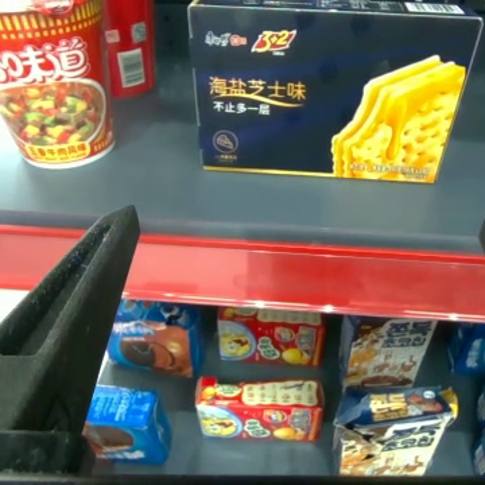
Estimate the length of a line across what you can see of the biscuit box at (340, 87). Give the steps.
Physical size ≈ 15.0 cm
Edges: (194, 79), (459, 94)
Size in the image = sqrt((459 - 194)^2 + (94 - 79)^2) = 265 px
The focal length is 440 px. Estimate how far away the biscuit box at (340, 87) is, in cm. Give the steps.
Distance = focal length * physical size / size in the image = 440 * 15.0 / 265 = 24.9 cm
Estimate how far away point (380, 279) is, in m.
0.239
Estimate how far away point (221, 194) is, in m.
0.267
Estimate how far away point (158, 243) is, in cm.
24.6
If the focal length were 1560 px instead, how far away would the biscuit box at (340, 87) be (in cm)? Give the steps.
Distance = focal length * physical size / size in the image = 1560 * 15.0 / 265 = 88.3 cm
